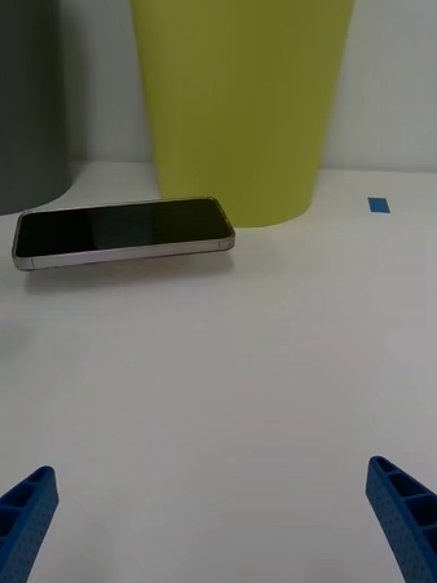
Seen from the camera, the spot at 159,295 lies at a depth of 38.2 cm.
The distance separating the spot at 61,232 and the spot at 159,295 is roughly 8.9 cm.
Measured from the camera, the spot at 185,295 is 38.2 cm away.
